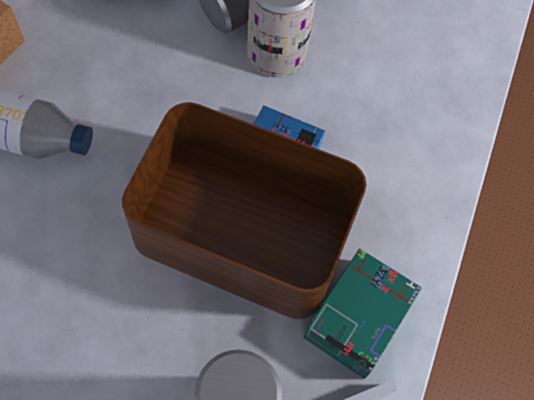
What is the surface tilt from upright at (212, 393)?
90 deg
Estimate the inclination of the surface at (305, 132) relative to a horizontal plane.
0 deg
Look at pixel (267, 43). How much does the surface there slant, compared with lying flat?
90 deg
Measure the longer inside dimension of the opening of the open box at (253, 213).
19 cm
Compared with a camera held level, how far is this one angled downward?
67 deg
